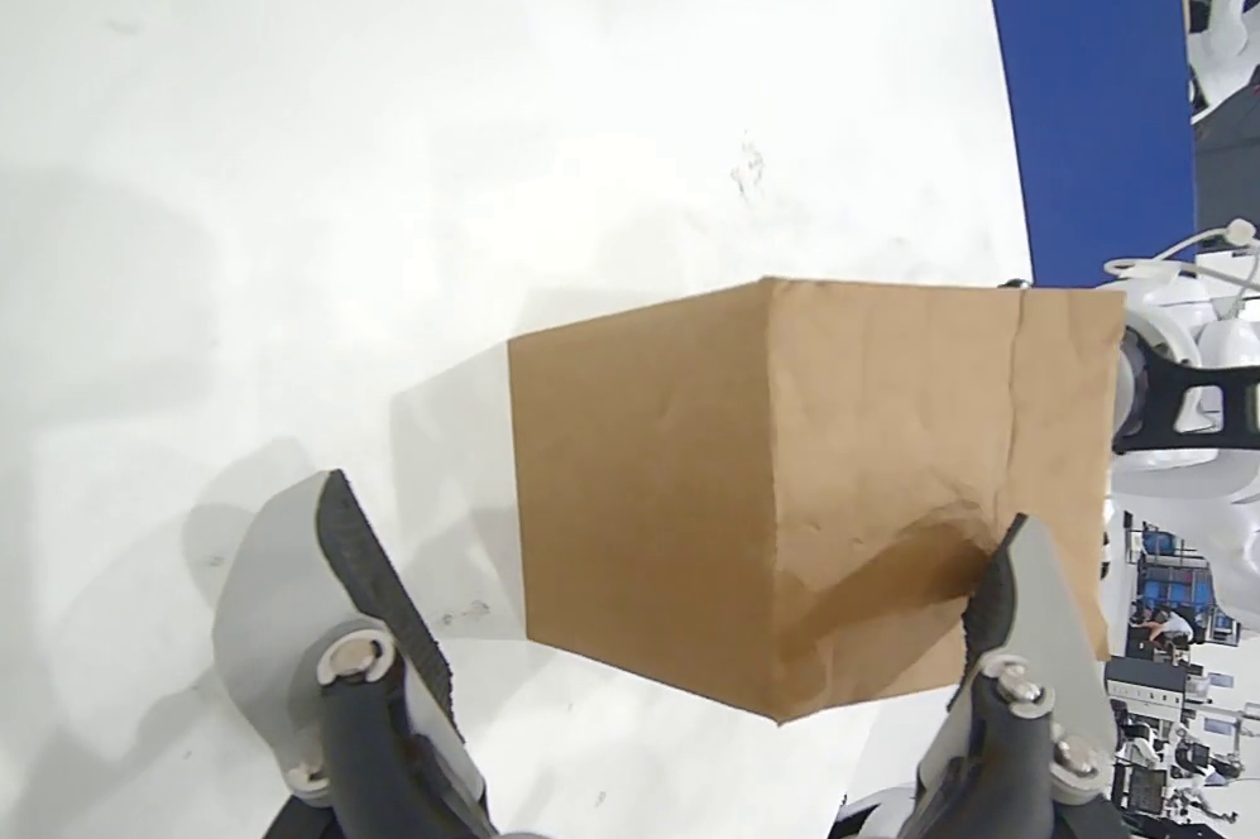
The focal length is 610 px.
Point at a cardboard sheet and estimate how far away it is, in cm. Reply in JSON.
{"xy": [770, 488], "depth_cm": 10.3}
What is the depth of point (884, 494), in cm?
11.4
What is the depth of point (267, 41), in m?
0.110
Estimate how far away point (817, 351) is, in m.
0.104
